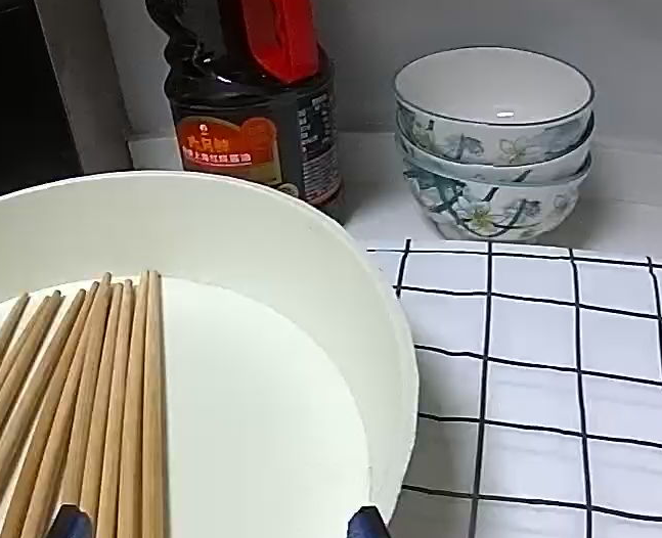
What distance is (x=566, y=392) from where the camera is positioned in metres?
0.27

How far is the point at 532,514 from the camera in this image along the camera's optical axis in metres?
0.22

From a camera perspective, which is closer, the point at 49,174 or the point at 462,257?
the point at 462,257

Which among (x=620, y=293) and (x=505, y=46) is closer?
(x=620, y=293)

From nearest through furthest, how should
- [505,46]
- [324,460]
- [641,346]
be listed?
[324,460] → [641,346] → [505,46]

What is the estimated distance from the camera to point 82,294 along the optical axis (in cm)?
30.4

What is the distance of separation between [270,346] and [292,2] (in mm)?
177

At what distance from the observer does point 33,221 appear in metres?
0.30

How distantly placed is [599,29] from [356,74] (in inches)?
6.79

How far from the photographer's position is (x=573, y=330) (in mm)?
298

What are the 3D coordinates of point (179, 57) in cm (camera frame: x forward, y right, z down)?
(33.7, -8.1, -12.2)

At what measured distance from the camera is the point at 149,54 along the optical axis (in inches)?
17.16

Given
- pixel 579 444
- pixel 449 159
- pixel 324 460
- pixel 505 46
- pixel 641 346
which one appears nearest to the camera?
pixel 324 460

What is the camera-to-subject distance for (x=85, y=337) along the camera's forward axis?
275 mm

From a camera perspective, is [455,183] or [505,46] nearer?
[455,183]

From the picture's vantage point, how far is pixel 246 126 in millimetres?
336

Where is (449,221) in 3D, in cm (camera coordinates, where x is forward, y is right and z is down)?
(35.3, 6.7, -2.8)

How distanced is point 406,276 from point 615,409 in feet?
0.42

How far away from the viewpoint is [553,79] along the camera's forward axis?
1.136 feet

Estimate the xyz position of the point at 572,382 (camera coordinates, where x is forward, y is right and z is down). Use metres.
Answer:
(0.277, 0.114, 0.048)

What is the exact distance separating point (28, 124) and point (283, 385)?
0.27 metres

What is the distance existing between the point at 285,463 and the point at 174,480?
0.04m

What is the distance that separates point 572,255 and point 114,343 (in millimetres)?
244
